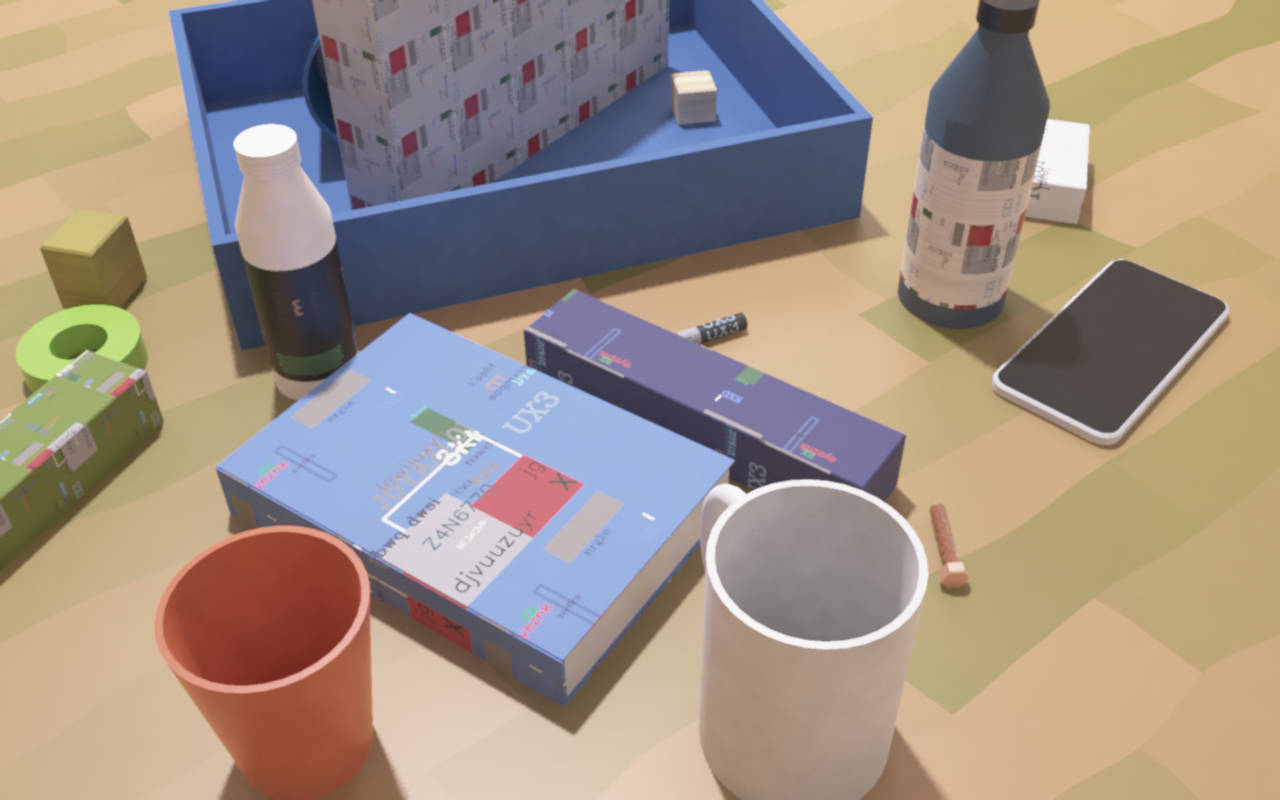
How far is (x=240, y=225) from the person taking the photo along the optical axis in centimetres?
65.6

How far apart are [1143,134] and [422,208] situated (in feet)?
1.729

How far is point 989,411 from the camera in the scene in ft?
2.347

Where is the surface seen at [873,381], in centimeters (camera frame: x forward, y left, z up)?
(73.4, -13.2, 1.0)

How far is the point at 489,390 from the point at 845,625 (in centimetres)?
22.8

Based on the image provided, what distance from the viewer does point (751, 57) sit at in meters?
0.946

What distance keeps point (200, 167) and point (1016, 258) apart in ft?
1.647

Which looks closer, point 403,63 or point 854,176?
point 403,63

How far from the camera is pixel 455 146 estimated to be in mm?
833

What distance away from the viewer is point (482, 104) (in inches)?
32.98

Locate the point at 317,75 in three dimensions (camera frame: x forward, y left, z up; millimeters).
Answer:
(926, 230, 232)

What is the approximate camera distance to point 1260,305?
0.783 meters

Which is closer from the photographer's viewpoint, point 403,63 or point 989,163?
point 989,163

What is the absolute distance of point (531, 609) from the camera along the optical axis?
57.3 centimetres

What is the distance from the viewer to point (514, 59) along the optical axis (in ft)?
2.774

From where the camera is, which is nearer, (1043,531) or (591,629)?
(591,629)

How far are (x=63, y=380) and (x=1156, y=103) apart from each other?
30.28 inches
